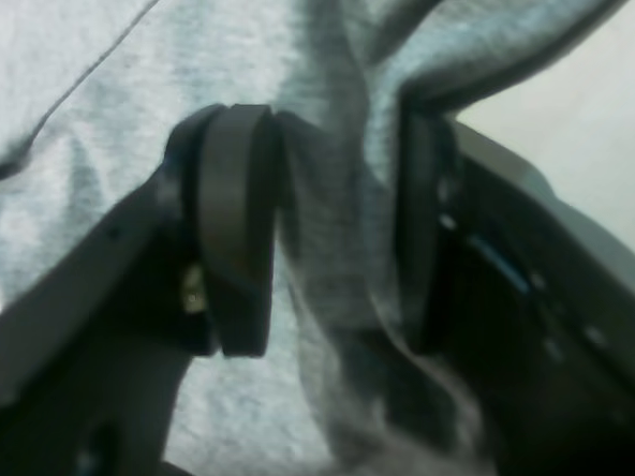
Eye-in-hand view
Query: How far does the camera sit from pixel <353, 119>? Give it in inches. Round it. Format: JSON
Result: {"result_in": 4}
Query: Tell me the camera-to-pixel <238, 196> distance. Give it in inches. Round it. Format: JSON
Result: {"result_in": 3}
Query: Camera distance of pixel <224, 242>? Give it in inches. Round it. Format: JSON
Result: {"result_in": 3}
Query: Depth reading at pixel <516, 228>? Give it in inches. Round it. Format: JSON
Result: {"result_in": 3}
